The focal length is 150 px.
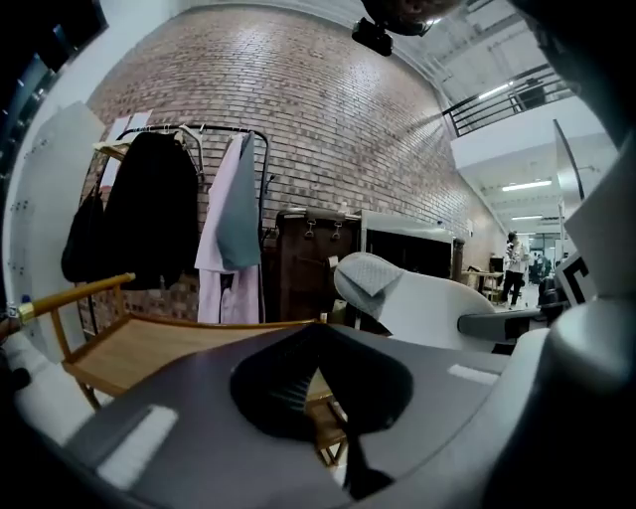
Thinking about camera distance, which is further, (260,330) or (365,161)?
(365,161)

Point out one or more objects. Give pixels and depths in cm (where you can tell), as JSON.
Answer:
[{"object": "clothes rail", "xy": [225, 128], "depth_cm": 58.1}, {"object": "brick wall", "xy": [329, 119], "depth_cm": 101.5}, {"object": "dark coat", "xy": [149, 220]}]

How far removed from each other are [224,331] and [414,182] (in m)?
1.970

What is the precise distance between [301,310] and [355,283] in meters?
0.332

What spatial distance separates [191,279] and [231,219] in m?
0.639

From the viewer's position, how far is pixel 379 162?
47.52 inches

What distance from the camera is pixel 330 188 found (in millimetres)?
1036

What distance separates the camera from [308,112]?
37.29 inches

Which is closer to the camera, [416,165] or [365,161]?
[365,161]

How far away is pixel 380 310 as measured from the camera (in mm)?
238

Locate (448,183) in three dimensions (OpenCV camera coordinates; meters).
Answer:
(2.003, -1.055, 1.746)

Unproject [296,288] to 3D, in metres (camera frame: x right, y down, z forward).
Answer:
(-0.078, 0.135, 0.535)

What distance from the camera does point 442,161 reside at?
5.585ft

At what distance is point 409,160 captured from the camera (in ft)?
4.521

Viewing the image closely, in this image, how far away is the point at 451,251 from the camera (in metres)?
0.781

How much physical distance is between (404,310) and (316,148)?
1172 millimetres

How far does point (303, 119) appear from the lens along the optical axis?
0.937 meters

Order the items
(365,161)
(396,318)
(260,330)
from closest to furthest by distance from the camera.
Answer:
(396,318) < (260,330) < (365,161)
